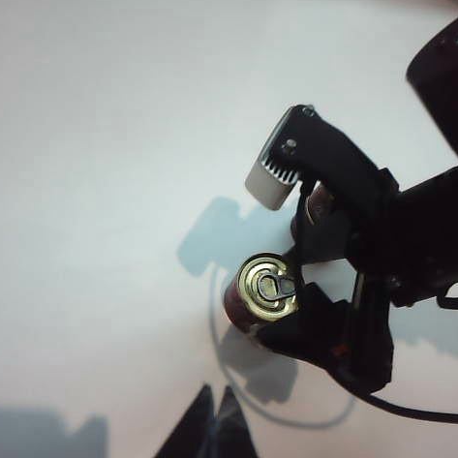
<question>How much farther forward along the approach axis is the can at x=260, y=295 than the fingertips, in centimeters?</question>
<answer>18.7</answer>
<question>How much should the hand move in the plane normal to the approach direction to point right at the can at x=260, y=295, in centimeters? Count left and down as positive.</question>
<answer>(-0.9, 11.6)</answer>
